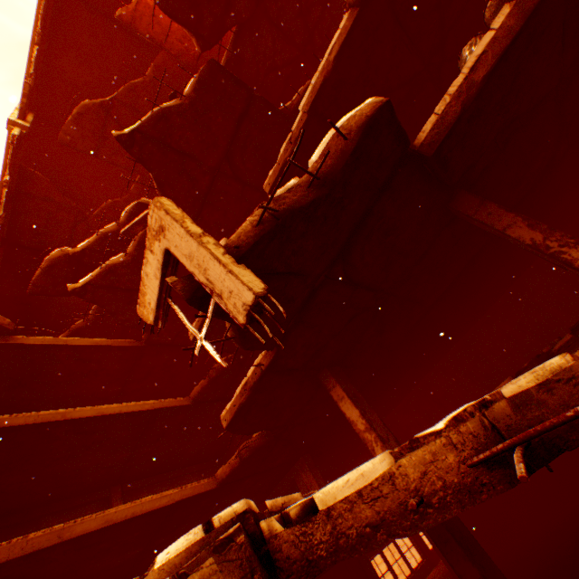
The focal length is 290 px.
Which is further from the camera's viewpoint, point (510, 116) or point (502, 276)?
point (502, 276)

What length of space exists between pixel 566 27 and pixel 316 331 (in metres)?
6.29

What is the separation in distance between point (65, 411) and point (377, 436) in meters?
8.67

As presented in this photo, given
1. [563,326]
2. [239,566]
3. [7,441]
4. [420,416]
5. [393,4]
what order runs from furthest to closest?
[420,416], [563,326], [7,441], [393,4], [239,566]

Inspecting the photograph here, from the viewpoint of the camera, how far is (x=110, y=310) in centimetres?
1027

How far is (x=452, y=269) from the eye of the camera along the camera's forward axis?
7.86m

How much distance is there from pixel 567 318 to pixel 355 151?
1127 centimetres

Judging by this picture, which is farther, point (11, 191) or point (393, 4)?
point (11, 191)

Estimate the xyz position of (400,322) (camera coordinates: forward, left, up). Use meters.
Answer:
(8.30, -3.18, -0.95)

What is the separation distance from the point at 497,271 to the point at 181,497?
11920 mm

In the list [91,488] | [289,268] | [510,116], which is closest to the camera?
[289,268]

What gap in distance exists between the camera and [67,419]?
27.1 ft

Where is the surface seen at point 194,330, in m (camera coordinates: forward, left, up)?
(3.20, 1.04, -0.45)

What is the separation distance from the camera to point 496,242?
820 cm

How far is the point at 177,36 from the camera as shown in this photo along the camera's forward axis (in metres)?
11.3

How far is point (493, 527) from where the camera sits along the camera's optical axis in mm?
10547

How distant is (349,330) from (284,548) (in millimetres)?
5715

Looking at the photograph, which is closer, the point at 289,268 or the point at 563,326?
the point at 289,268

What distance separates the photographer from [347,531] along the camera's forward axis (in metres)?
1.56

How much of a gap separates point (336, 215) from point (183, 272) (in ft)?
26.5

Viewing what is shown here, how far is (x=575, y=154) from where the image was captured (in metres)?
7.34

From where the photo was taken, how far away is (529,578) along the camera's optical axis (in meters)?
7.10

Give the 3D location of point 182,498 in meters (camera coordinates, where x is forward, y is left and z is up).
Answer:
(8.09, 3.00, -5.83)
